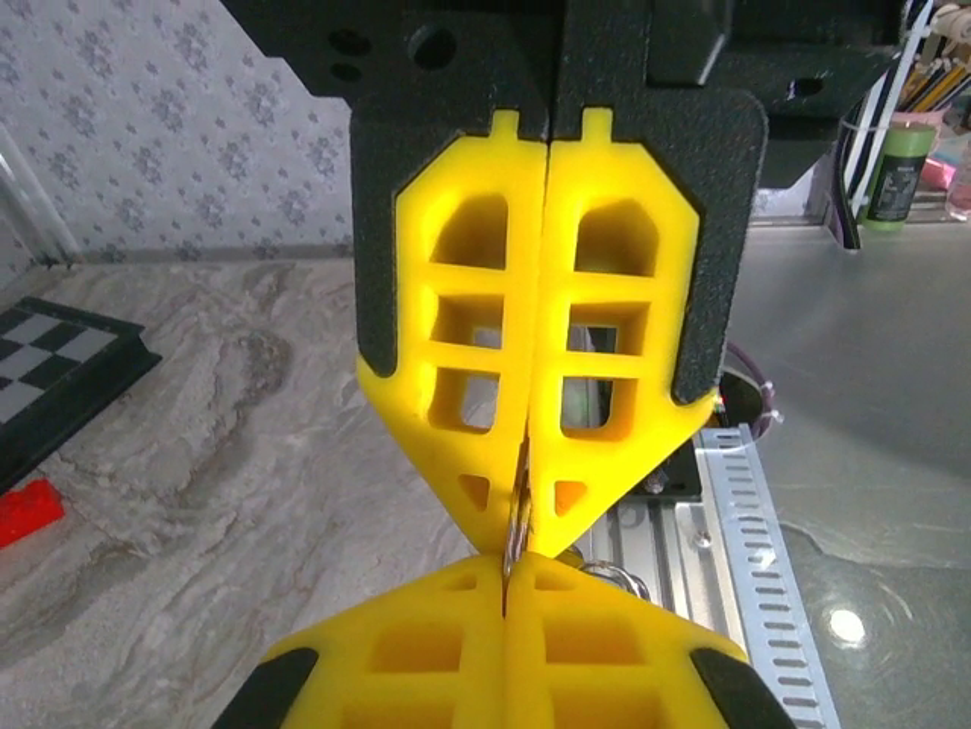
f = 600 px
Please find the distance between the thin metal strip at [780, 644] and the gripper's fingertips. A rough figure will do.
about 0.34 m
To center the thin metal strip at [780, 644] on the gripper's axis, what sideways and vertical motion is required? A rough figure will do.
0.17 m right; 0.23 m down
